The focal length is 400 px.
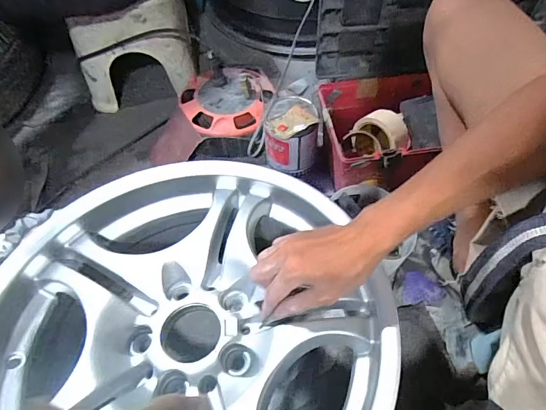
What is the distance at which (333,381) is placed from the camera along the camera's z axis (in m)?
0.595

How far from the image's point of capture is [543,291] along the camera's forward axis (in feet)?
1.031

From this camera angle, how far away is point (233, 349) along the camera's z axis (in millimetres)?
466

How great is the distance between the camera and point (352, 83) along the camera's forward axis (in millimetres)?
744

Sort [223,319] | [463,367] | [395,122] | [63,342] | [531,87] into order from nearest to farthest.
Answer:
[531,87] < [223,319] < [63,342] < [463,367] < [395,122]

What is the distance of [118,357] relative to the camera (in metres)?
0.460

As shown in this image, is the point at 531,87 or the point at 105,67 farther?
the point at 105,67

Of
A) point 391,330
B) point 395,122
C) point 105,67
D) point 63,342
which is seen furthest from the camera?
point 105,67

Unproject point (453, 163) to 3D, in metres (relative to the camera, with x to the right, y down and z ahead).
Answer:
(0.180, -0.041, 0.377)

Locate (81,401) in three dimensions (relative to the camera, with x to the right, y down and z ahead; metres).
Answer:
(-0.186, 0.195, 0.424)

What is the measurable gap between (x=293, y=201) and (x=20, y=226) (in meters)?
0.470

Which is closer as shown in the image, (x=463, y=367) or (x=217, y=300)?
(x=217, y=300)

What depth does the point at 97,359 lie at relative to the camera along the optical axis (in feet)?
1.478

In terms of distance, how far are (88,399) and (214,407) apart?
4.91 inches

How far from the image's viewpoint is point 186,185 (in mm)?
581

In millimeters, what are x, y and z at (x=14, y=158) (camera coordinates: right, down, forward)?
(-481, -88, 817)

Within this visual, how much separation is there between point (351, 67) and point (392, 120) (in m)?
0.132

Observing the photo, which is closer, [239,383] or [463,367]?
[239,383]

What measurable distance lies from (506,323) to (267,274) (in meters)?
0.250

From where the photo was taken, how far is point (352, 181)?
70.8cm

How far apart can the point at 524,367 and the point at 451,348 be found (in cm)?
28.2

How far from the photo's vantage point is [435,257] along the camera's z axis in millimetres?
645

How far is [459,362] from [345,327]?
287 mm
